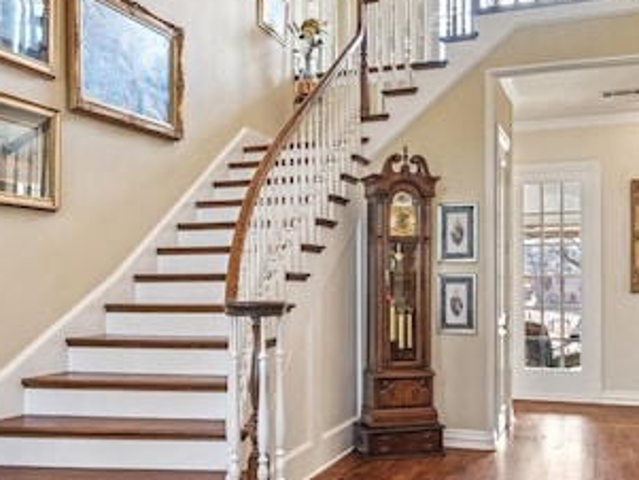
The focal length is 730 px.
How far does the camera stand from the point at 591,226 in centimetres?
729

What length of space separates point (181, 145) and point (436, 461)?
9.13 ft

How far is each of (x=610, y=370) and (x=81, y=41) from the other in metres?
5.69

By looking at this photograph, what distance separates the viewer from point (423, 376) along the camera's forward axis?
4974 millimetres

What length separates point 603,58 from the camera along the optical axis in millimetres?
4980

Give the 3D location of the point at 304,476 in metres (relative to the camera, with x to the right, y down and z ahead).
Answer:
(-0.08, 1.40, 4.21)

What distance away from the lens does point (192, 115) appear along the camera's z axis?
17.3 feet

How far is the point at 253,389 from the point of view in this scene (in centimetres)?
293

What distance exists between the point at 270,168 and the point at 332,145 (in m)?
1.32

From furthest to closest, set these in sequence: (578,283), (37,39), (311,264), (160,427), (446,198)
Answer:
(578,283)
(446,198)
(311,264)
(37,39)
(160,427)

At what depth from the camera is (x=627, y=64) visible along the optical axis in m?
5.05

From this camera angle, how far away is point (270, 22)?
6.48 meters

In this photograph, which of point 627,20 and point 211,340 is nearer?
point 211,340

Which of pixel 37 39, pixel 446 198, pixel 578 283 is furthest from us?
pixel 578 283

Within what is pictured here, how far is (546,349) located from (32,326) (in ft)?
17.3

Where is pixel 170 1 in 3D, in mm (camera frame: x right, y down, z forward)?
(-996, -1601, 5046)

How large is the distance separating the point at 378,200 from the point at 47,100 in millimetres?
2218

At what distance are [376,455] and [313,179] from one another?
189 cm

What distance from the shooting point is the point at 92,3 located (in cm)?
421

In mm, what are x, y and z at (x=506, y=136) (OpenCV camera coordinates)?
(1569, -852, 6081)

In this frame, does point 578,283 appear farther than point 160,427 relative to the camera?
Yes

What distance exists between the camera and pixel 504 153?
19.4 ft

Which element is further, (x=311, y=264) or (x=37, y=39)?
(x=311, y=264)
